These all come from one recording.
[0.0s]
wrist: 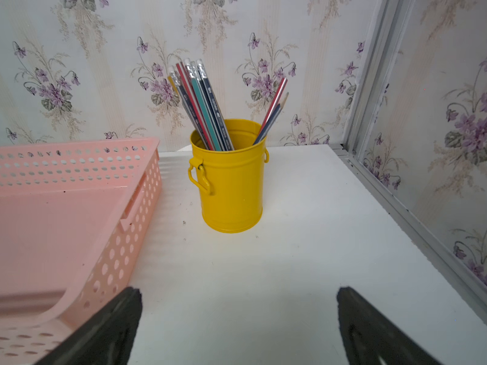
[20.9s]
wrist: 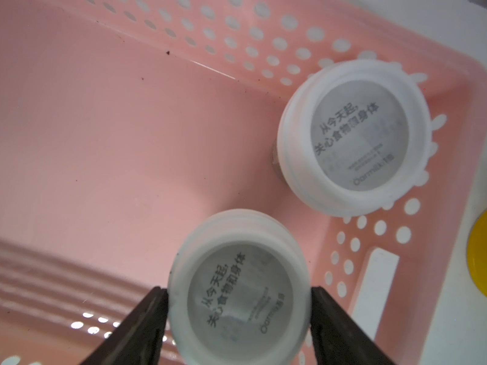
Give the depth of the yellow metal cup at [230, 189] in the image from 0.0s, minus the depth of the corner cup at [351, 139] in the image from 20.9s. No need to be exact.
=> 6 in.
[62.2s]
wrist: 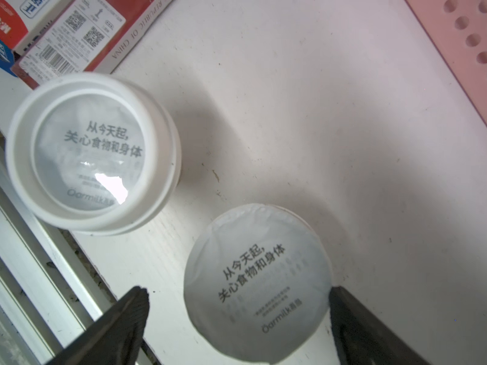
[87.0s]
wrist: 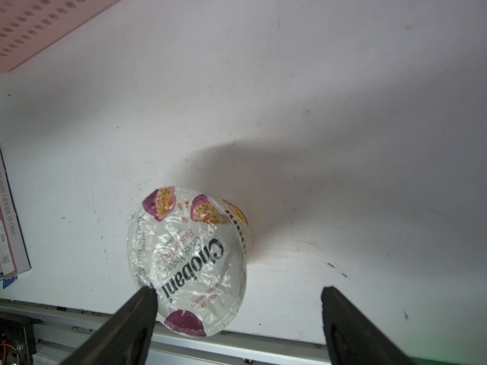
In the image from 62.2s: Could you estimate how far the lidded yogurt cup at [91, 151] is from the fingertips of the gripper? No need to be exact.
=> 4 in.
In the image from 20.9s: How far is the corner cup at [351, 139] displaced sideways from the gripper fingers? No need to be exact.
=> Right by 2 in.
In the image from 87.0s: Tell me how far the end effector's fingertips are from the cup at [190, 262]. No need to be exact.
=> 2 in.
